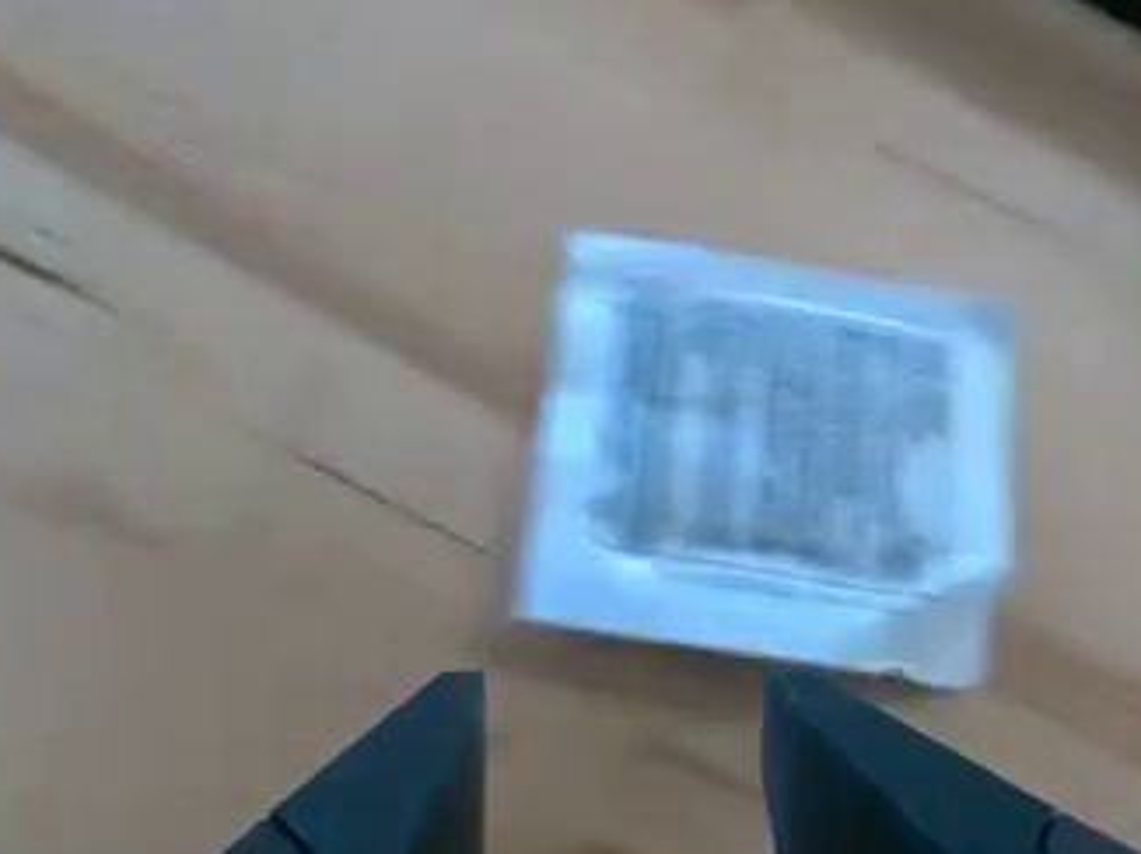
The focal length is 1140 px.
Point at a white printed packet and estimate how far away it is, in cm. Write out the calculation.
Position in the image: (771, 502)
Endpoints: (541, 423), (1008, 496)
Size in the image = sqrt((1008 - 541)^2 + (496 - 423)^2) = 473 px
Actual size: about 5.5 cm
Distance from the camera = focal length * actual size / size in the image = 1140 * 5.5 / 473 = 13.3 cm
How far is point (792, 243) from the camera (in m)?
0.14
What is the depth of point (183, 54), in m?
0.13
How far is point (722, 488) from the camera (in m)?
0.13
